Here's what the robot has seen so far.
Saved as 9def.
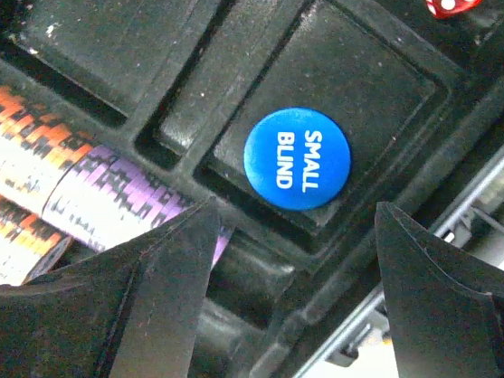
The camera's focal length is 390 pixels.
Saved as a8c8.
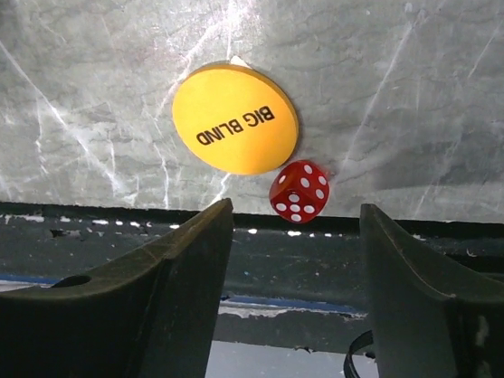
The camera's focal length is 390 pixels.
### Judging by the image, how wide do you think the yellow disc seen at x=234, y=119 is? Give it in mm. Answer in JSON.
{"answer_mm": 48}

